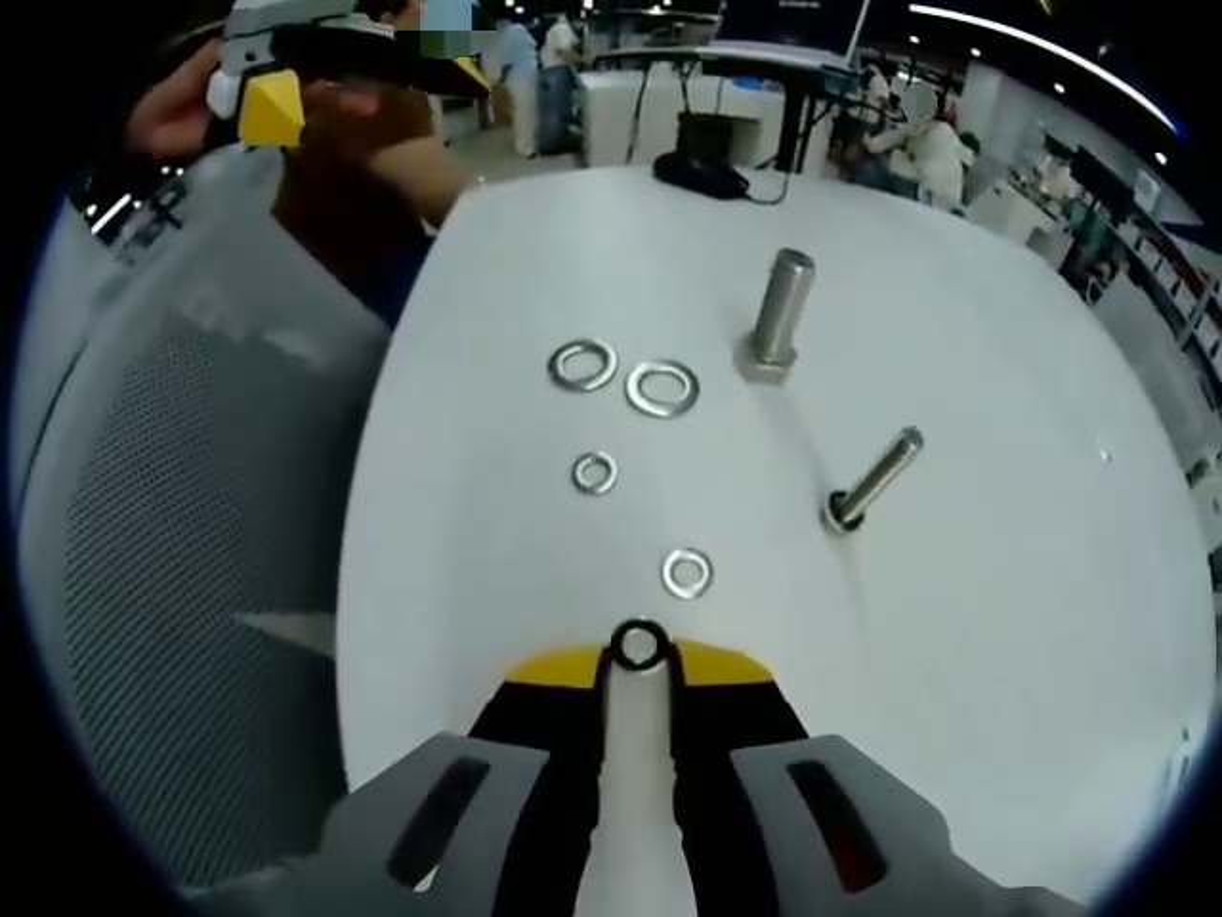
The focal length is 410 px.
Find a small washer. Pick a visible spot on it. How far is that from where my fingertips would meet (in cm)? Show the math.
Where the fingertips would meet: pixel (637, 651), depth ≈ 12.5 cm
Small washer: pixel (659, 367), depth ≈ 20.4 cm
Forward = object depth - fingertip depth = 20.4 - 12.5 = 7.9 cm
Right of the fingertips ≈ 1.3 cm
Down from the fingertips ≈ -11.3 cm
Straight-line distance = √(forward² + right² + down²) = √(7.9² + 1.3² + (-11.3)²) = 13.8 cm
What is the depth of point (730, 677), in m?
0.081
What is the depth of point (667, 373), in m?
0.203
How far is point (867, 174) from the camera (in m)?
1.439
